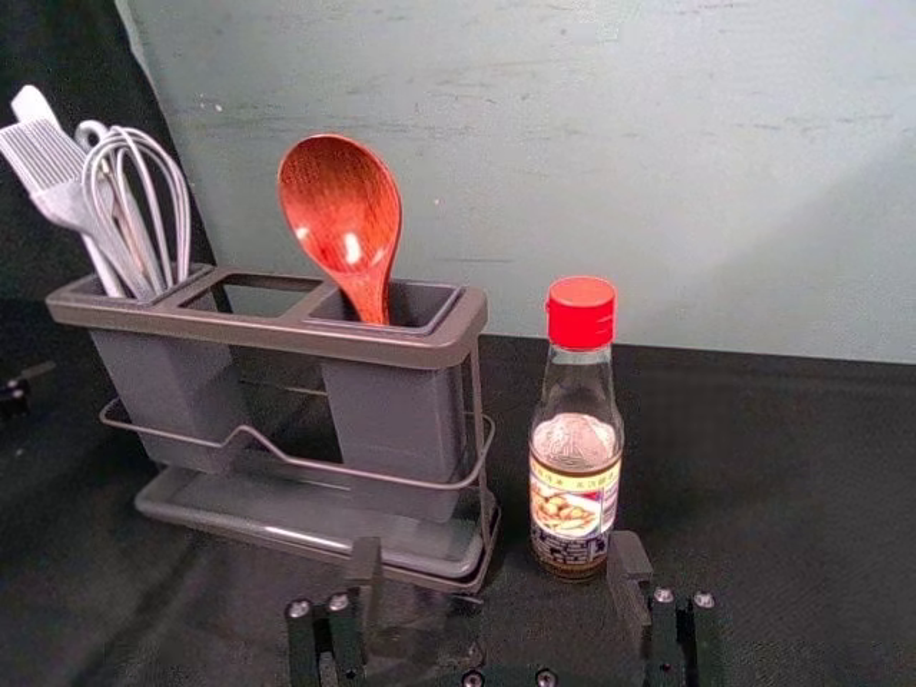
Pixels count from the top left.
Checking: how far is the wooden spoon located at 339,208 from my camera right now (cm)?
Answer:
28.2
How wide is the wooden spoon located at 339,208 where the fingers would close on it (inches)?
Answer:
2.9
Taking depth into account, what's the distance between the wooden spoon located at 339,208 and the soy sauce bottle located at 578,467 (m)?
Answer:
0.174
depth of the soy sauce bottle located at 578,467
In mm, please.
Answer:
275
